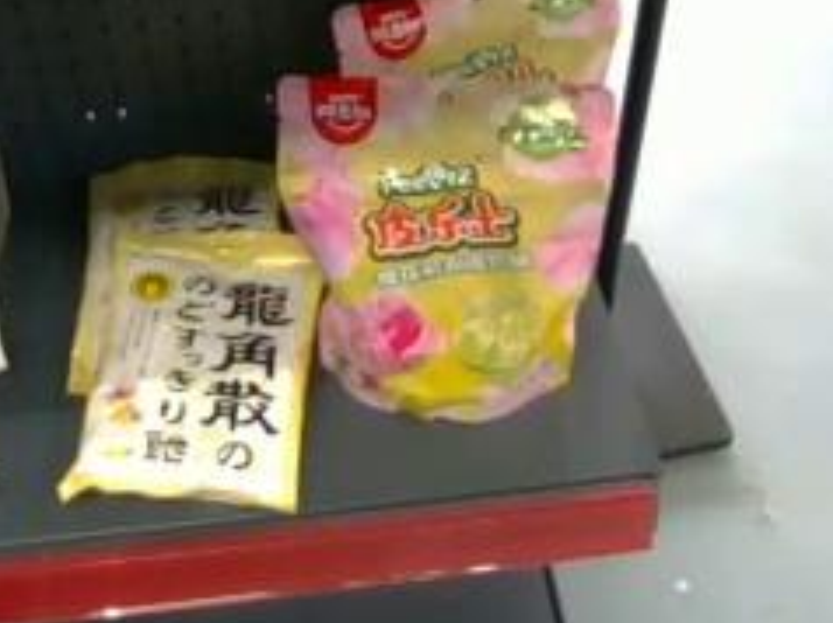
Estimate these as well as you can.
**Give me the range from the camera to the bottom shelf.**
63.6 cm

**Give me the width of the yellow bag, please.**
12.3 cm

